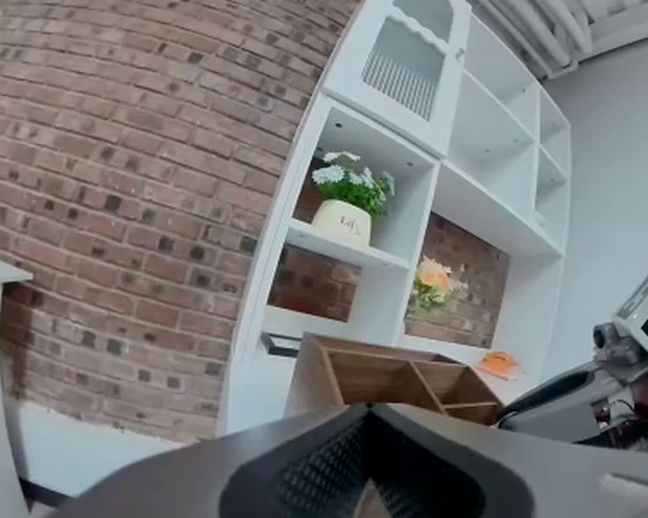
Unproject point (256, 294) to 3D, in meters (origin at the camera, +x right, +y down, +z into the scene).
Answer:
(-0.110, 0.056, 0.415)

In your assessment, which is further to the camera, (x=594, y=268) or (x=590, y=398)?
(x=594, y=268)

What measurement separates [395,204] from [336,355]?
0.486 m

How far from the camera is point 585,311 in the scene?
31.33 inches

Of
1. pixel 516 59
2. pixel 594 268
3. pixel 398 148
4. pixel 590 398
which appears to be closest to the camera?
pixel 590 398

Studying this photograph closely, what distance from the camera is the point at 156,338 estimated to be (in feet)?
2.076

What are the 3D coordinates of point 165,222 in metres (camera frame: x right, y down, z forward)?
(-0.417, -0.100, 0.646)

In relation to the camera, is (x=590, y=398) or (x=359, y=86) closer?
(x=590, y=398)

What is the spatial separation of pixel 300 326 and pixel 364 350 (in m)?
0.415

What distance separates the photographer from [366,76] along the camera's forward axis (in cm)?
46.5

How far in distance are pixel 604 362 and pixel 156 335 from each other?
85.5cm

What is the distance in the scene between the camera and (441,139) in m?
0.517

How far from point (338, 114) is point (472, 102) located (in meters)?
0.501

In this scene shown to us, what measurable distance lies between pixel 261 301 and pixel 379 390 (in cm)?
25.3

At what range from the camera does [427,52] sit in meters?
0.521

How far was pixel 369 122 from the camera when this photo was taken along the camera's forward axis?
0.479 meters

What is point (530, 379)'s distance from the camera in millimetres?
709

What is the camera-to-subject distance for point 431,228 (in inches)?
35.68

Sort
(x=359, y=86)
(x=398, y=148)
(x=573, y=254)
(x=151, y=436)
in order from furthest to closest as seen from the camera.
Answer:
(x=573, y=254), (x=151, y=436), (x=398, y=148), (x=359, y=86)

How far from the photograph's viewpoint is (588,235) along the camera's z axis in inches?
33.89

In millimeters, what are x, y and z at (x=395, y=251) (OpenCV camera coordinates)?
(159, -19, 564)

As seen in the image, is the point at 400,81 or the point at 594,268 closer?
the point at 400,81

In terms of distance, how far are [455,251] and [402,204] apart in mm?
501
